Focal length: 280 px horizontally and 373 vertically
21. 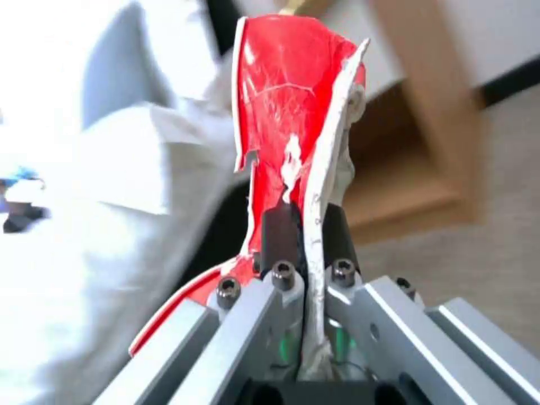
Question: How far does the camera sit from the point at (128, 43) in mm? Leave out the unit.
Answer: 754

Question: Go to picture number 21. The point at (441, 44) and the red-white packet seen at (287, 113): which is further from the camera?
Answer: point at (441, 44)

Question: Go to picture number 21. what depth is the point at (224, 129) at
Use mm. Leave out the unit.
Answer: 708

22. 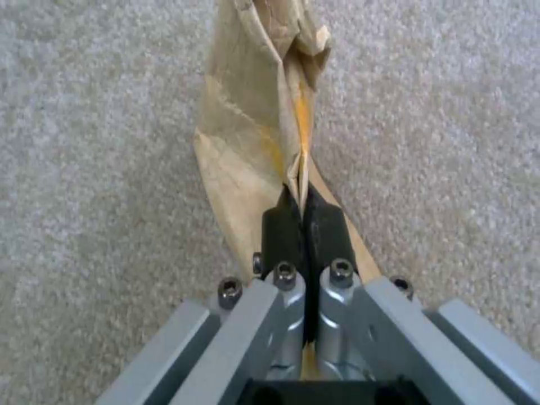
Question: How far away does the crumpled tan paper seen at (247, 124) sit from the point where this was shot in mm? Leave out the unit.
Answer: 130

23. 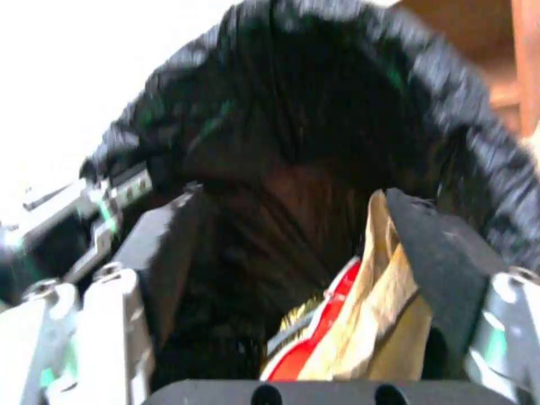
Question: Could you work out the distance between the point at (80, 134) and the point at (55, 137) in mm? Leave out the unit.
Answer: 34

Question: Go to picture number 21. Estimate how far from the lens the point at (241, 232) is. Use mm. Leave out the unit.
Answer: 770

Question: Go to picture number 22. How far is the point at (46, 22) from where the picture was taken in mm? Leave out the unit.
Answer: 152

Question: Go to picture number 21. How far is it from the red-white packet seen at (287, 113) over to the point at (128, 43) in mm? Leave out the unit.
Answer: 797

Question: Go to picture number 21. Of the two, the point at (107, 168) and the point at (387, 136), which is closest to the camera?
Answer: point at (107, 168)

